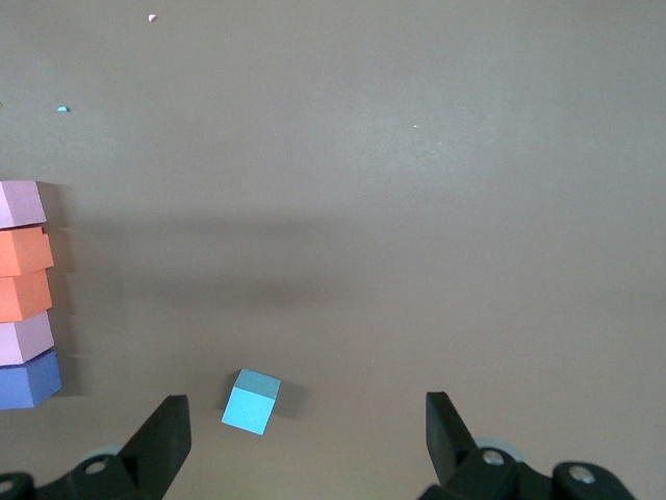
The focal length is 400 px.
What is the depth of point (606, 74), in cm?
53.3
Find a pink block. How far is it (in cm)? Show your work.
Location: (26, 339)
Edges: (19, 322), (29, 359)
Size in the image = sqrt((29 - 19)^2 + (359 - 322)^2) = 38 px
Physical size ≈ 5.5 cm
Depth = focal length * physical size / size in the image = 400 * 5.5 / 38 = 57.9 cm
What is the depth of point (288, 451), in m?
0.635
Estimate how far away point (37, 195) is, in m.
0.564
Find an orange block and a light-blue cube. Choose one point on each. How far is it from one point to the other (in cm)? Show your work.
Orange block: at (24, 294), depth ≈ 54.3 cm
Light-blue cube: at (253, 398), depth ≈ 55.8 cm
Gap across the image ≈ 34.2 cm
Depth gap = 55.8 - 54.3 = 1.5 cm
Total distance = sqrt(gap across the image^2 + depth gap^2) = sqrt(34.2^2 + 1.5^2) = 34.2 cm
